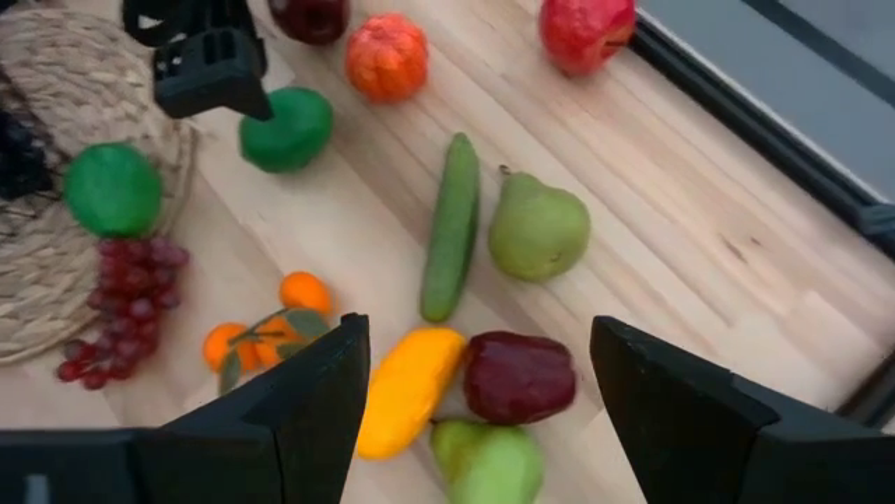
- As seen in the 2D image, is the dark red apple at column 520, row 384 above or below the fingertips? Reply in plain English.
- In the 2D image, the dark red apple at column 520, row 384 is below the fingertips.
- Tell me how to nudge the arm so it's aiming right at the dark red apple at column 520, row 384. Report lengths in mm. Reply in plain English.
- In the plane perpendicular to the gripper's axis, the tool must move to align with the dark red apple at column 520, row 384 by 43 mm right and 139 mm down.
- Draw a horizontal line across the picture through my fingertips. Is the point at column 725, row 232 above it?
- Yes.
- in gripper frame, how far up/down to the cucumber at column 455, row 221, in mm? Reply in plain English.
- In the gripper's frame, the vertical correction needed to align with the cucumber at column 455, row 221 is 49 mm down.
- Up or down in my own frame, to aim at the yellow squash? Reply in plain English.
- In the camera picture, the vertical way to aim at the yellow squash is down.
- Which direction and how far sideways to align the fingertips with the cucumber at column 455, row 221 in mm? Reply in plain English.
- The off-center distance of the cucumber at column 455, row 221 from the gripper centerline is 1 mm left.
